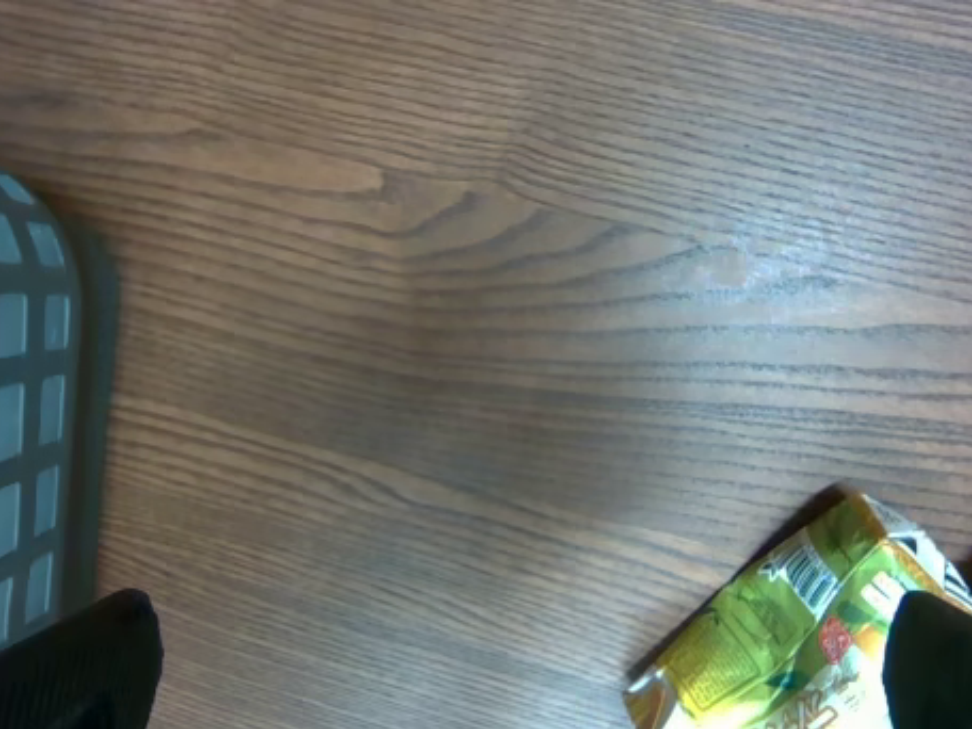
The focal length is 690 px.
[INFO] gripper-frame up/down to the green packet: Down by 14.4 cm.
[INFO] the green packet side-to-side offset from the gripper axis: Right by 9.2 cm.
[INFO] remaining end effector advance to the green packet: 10.9 cm.
